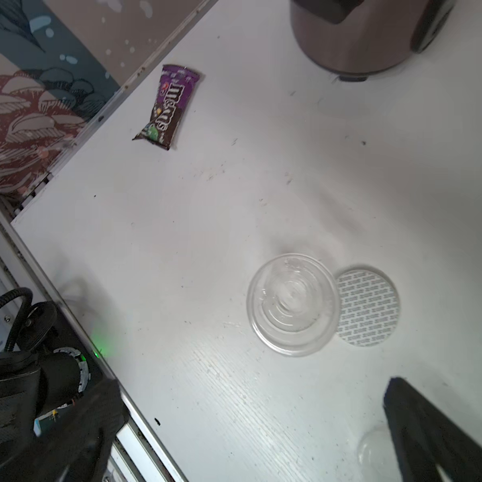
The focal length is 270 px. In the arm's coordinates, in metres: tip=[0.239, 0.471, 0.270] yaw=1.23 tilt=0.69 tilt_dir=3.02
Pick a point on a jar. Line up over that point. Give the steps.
Jar: at (291, 305)
Where the gripper would land: (290, 324)
Offset right in the picture ≈ 0.003 m
Offset up in the picture ≈ 0.023 m
Picture right, in the arm's axes = (cos(yaw), sin(yaw)) = (cos(1.23), sin(1.23)) = (0.334, 0.942)
Picture up, in the arm's axes = (-sin(yaw), cos(yaw)) = (-0.942, 0.334)
Move = offset right × picture right + offset up × picture up = 0.003 × (0.334, 0.942) + 0.023 × (-0.942, 0.334) = (-0.021, 0.011) m
Goal = tip + move = (0.239, 0.471) + (-0.021, 0.011) = (0.218, 0.482) m
Length of the move = √((-0.021)² + 0.011²) = 0.024 m
Lined up to begin with (within 0.02 m)? 0.024 ≥ 0.02, so no
